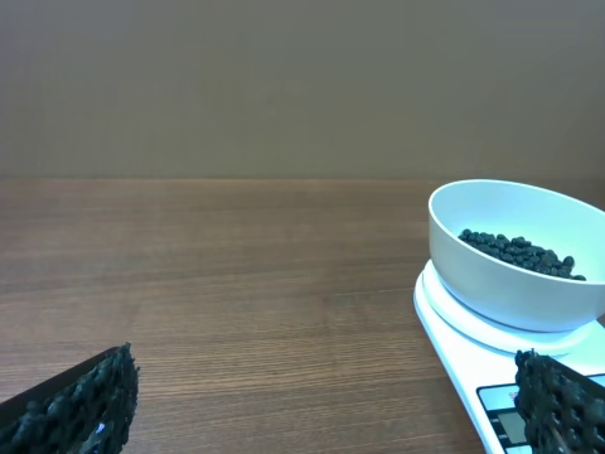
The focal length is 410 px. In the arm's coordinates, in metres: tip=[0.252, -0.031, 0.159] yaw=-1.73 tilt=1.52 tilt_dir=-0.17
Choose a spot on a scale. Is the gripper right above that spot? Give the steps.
Scale: at (477, 344)
Spot straight below the gripper: below the image
Gap right in the image ≈ 0.118 m
Gap up in the image ≈ 0.161 m
Image right, in the arm's axes = (cos(yaw), sin(yaw)) = (cos(-1.73), sin(-1.73)) = (-0.159, -0.987)
Image up, in the arm's axes = (-sin(yaw), cos(yaw)) = (0.987, -0.159)
Move = gap right * image right + gap up * image up = 0.118 * (-0.159, -0.987) + 0.161 * (0.987, -0.159) = (0.140, -0.142) m
Goal = tip + move = (0.252, -0.031) + (0.140, -0.142) = (0.392, -0.173) m
Length of the move = sqrt(0.140^2 + (-0.142)^2) = 0.199 m
Lined up (within 0.02 m)? 0.199 >= 0.02, so no
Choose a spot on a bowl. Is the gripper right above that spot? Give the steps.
Bowl: at (535, 302)
Spot straight below the gripper: below the image
Gap right in the image ≈ 0.139 m
Gap up in the image ≈ 0.145 m
Image right, in the arm's axes = (cos(yaw), sin(yaw)) = (cos(-1.73), sin(-1.73)) = (-0.159, -0.987)
Image up, in the arm's axes = (-sin(yaw), cos(yaw)) = (0.987, -0.159)
Move = gap right * image right + gap up * image up = 0.139 * (-0.159, -0.987) + 0.145 * (0.987, -0.159) = (0.121, -0.160) m
Goal = tip + move = (0.252, -0.031) + (0.121, -0.160) = (0.373, -0.191) m
Length of the move = sqrt(0.121^2 + (-0.160)^2) = 0.201 m
Lined up (within 0.02 m)? 0.201 >= 0.02, so no
